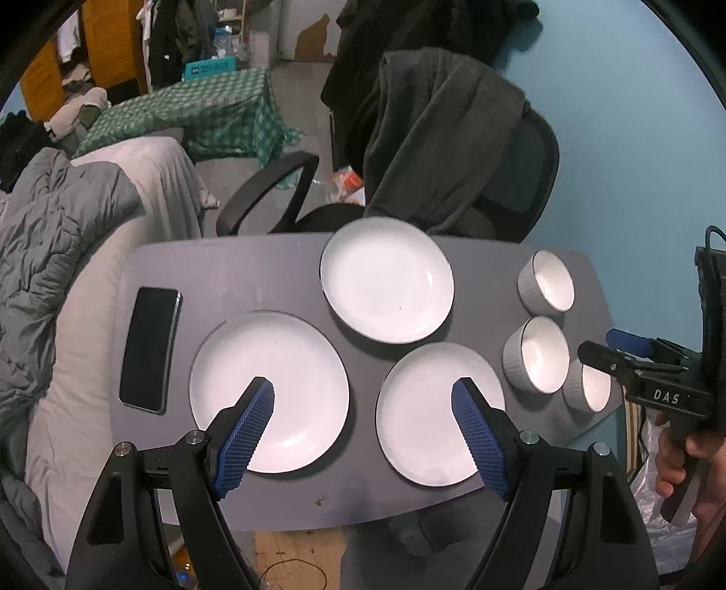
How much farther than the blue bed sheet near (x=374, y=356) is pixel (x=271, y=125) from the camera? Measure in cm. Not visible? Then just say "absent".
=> absent
The desk near (x=235, y=267) is how far from the camera? Measure in cm. Not visible? Then just say "absent".
=> 31 centimetres.
